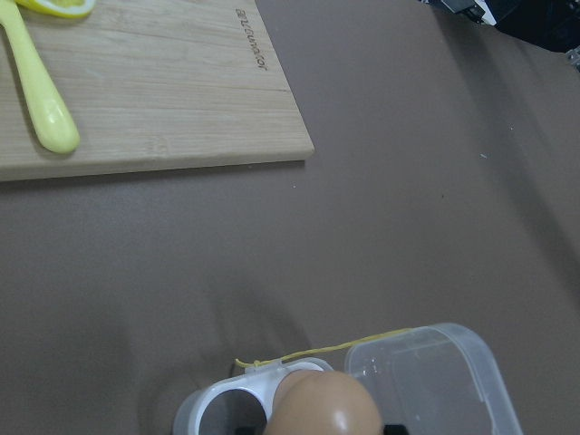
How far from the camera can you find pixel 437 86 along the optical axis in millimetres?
594

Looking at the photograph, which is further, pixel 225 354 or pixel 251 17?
pixel 251 17

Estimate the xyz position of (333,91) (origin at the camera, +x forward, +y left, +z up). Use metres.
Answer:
(0.455, -0.047, 0.138)

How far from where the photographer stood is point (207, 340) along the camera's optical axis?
0.271 metres

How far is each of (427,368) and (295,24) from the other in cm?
38.8

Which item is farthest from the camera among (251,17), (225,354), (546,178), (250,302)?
(546,178)

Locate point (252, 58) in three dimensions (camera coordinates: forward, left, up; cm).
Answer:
(38.0, 3.4, 14.6)

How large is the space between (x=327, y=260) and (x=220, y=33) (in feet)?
0.721

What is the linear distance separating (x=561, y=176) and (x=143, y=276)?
28.02 inches

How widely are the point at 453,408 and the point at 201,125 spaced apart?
0.247m

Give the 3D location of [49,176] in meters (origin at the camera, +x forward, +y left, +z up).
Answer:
(0.254, 0.146, 0.026)

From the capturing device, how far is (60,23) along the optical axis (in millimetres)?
287

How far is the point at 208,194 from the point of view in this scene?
0.316 metres

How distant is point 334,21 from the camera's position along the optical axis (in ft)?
1.692

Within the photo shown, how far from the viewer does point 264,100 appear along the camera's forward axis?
366 millimetres

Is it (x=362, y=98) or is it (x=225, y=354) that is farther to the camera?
(x=362, y=98)

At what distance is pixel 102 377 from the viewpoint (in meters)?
0.231

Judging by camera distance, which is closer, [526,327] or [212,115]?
[212,115]

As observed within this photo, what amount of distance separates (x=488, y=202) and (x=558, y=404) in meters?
0.240

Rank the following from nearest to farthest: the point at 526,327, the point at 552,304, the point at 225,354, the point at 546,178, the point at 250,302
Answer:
1. the point at 225,354
2. the point at 250,302
3. the point at 526,327
4. the point at 552,304
5. the point at 546,178

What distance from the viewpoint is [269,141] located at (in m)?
0.350

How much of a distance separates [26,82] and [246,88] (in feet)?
0.544

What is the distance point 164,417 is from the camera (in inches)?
9.42
